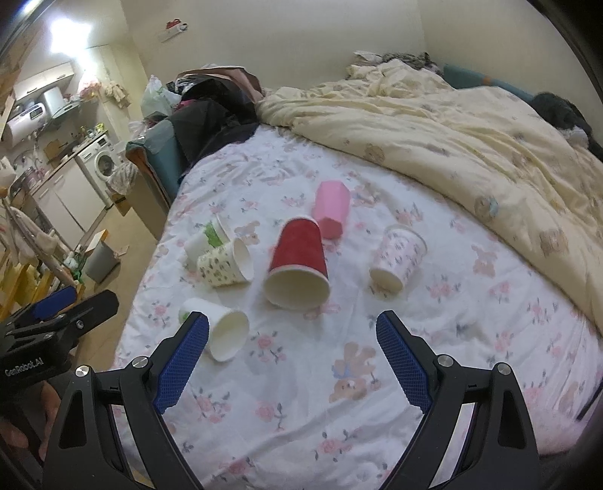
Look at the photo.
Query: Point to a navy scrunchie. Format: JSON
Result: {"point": null}
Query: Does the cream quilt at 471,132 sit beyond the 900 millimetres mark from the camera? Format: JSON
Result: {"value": false}
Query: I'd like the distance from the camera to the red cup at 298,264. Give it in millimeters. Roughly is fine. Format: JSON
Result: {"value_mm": 271}
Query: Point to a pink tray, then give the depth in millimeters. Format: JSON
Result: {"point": null, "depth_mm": null}
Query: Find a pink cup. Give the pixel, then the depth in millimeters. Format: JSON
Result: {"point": [332, 211], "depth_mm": 378}
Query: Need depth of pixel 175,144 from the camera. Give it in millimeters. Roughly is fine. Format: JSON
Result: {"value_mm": 603}
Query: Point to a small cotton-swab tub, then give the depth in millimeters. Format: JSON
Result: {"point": null, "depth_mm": null}
